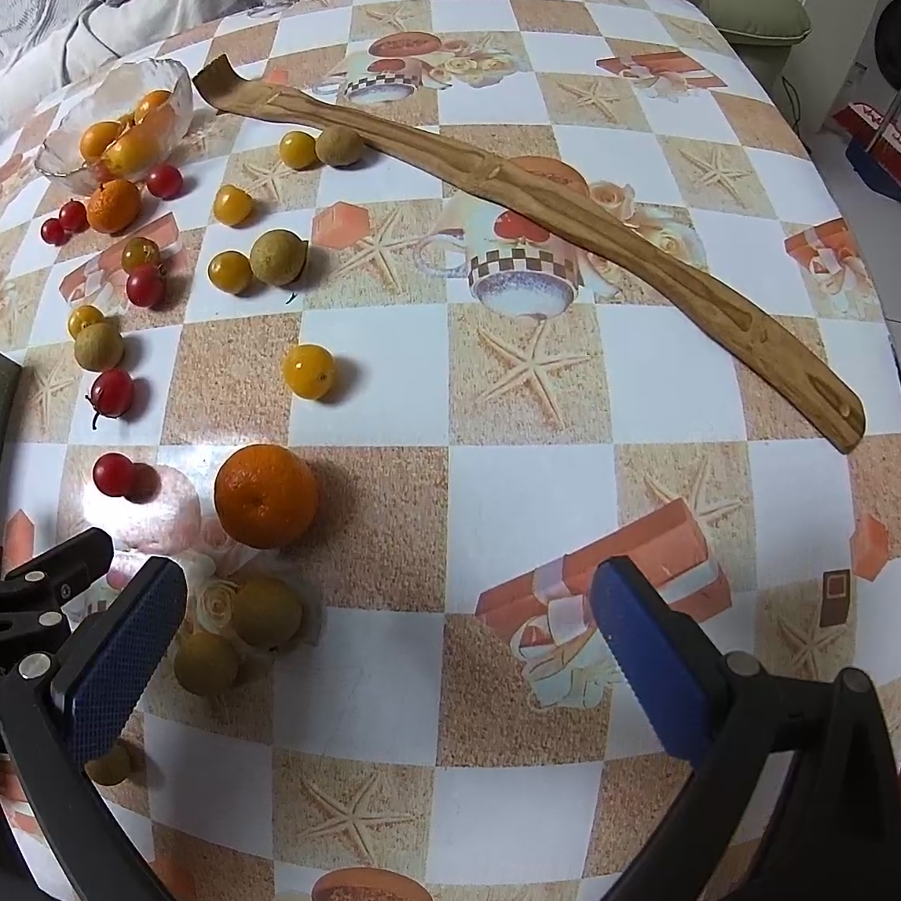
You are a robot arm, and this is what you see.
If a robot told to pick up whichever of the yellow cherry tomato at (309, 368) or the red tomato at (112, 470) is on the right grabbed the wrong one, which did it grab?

the red tomato

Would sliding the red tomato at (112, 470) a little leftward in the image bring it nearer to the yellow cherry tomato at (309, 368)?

no

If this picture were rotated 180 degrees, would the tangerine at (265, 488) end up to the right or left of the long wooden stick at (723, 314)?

right

